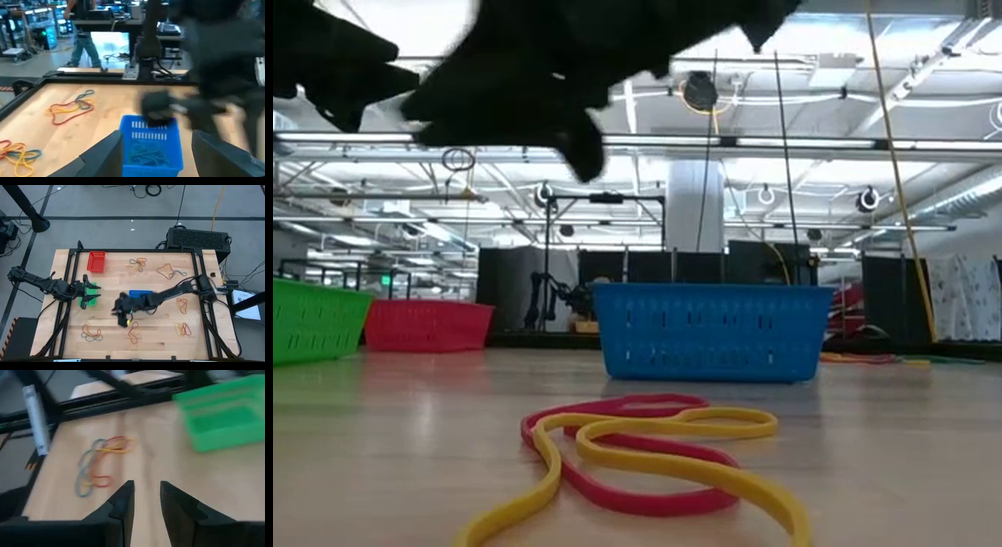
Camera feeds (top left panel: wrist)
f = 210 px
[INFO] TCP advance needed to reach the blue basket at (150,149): 27.5 cm
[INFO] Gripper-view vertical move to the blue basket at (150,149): down
